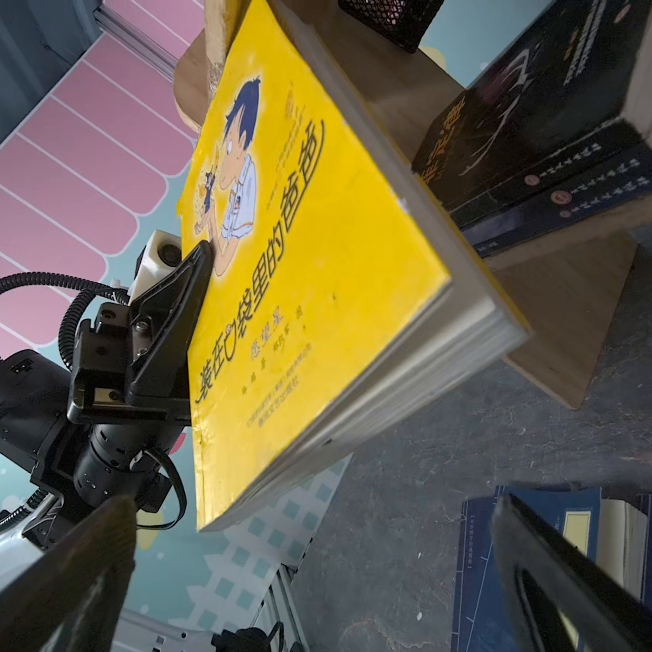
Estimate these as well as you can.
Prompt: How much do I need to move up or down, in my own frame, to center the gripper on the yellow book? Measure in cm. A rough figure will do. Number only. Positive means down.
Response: -5

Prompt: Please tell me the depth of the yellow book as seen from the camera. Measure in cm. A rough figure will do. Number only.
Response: 9

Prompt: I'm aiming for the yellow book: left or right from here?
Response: right

